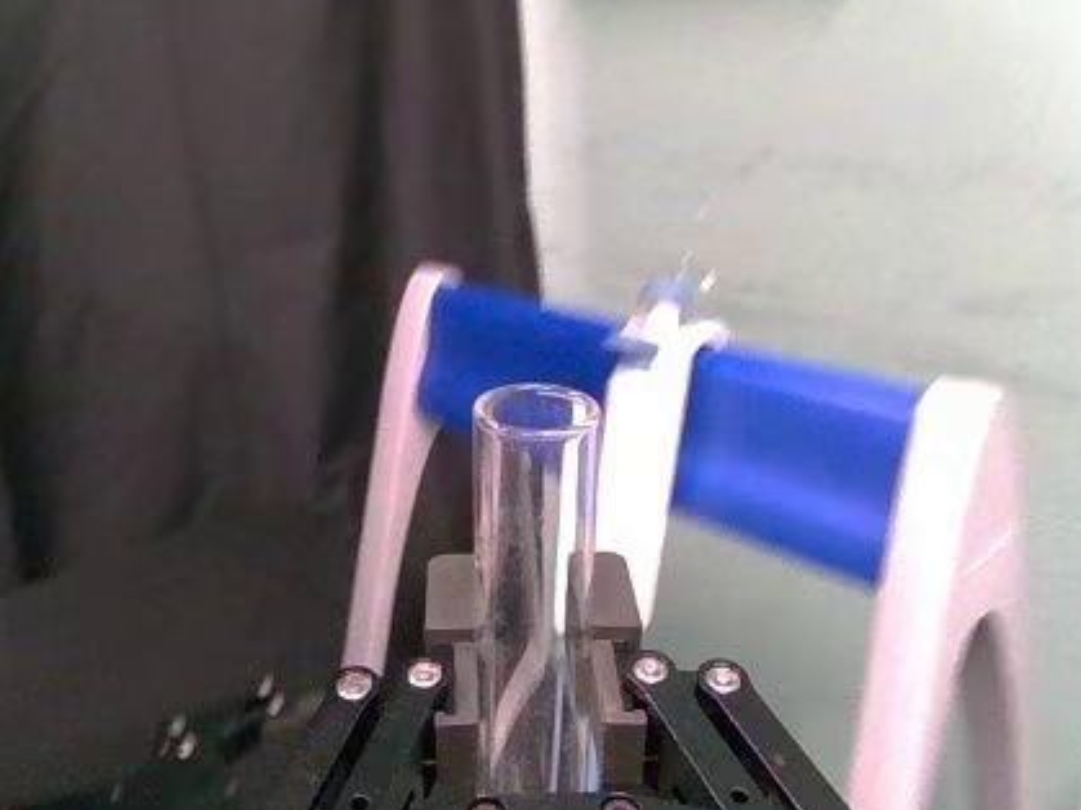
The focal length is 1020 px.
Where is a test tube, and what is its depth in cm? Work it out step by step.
Pixel: (540, 460)
Edge pixels: (478, 589), (589, 589)
Size in the image = 589 - 478 = 111 px
Real size ≈ 1.6 cm
Distance from the camera = focal length · real size / size in the image = 1020 · 1.6 / 111 = 14.7 cm
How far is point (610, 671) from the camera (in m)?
0.141
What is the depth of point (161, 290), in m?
0.790
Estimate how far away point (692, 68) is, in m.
0.817
